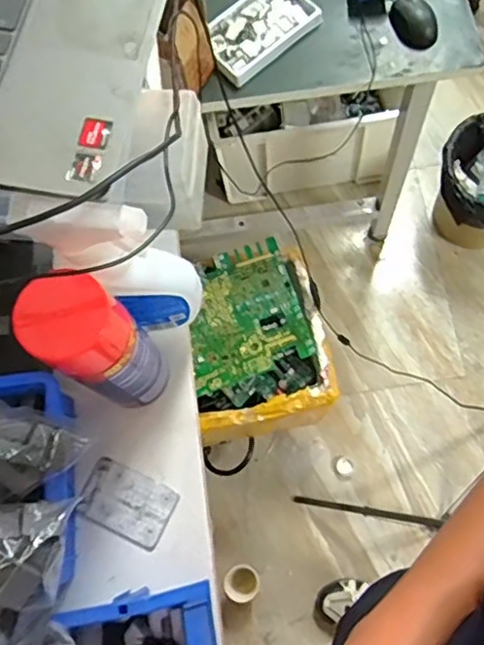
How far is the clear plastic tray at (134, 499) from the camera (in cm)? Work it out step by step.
Endpoints: (84, 483), (167, 525)
Physical span ≈ 8.2 cm
Span in pixels = √((167 − 84)² + (525 − 483)²) = 93 px
Focal length ≈ 620 px
Depth = focal length × physical span / span in pixels = 620 × 8.2 / 93 = 54.7 cm
